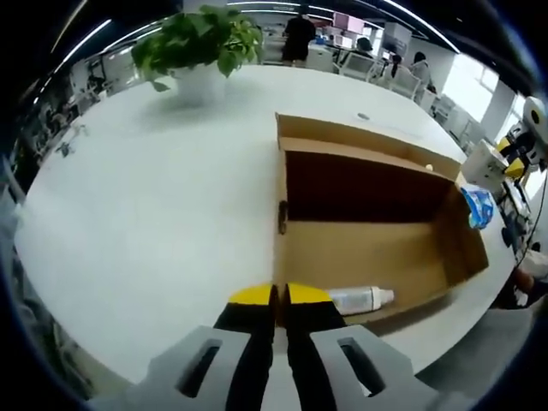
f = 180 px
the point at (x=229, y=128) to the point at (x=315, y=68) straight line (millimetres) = 2852
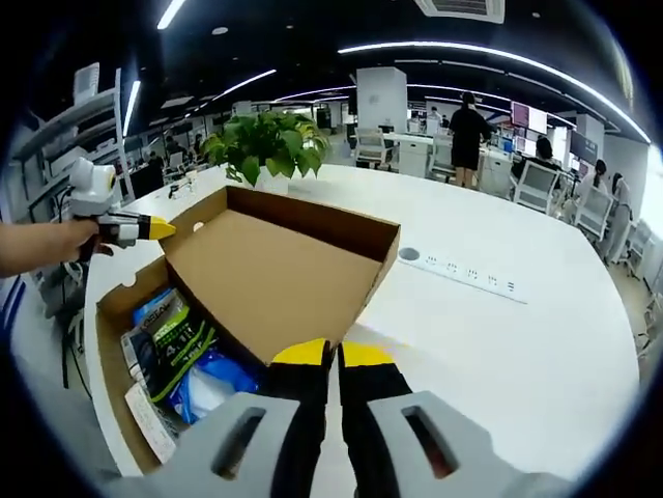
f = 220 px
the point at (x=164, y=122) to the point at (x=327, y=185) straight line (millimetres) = 6821
